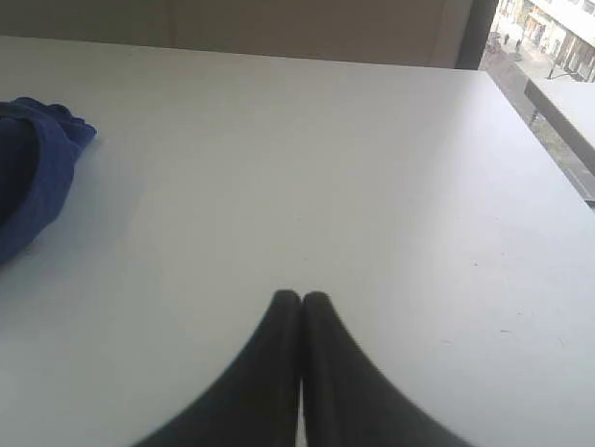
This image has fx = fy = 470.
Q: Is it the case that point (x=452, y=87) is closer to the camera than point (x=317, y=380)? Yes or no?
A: No
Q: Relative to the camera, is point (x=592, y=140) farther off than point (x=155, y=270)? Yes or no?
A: Yes
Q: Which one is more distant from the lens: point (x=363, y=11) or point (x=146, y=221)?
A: The farther one is point (x=363, y=11).
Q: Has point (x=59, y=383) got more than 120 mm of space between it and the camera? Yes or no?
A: Yes
